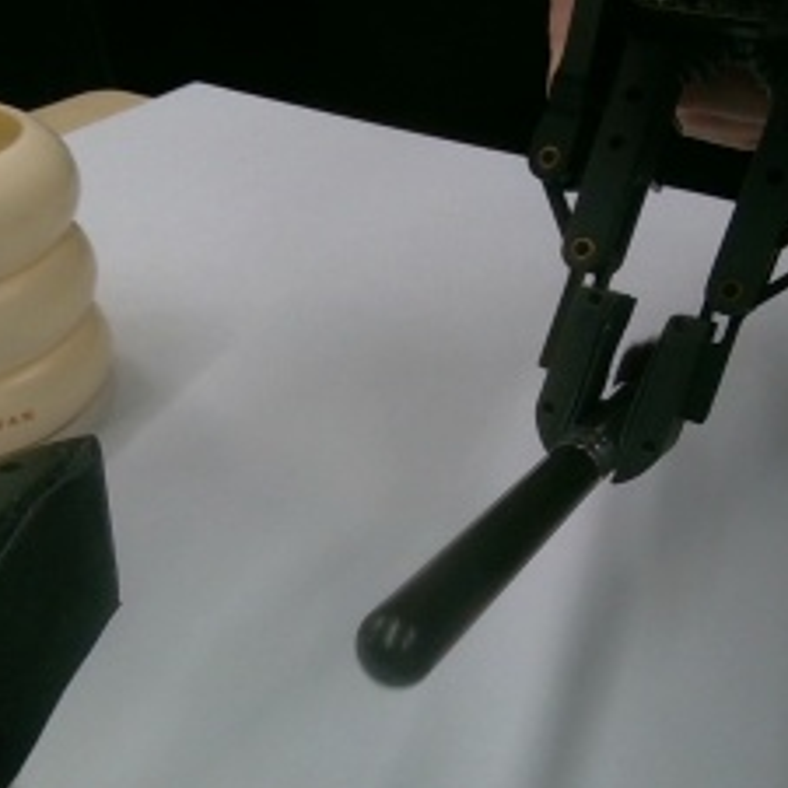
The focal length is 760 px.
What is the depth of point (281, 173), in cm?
47.7
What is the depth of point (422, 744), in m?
0.196
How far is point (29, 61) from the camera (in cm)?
132.4
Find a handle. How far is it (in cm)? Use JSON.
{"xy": [471, 569], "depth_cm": 12.1}
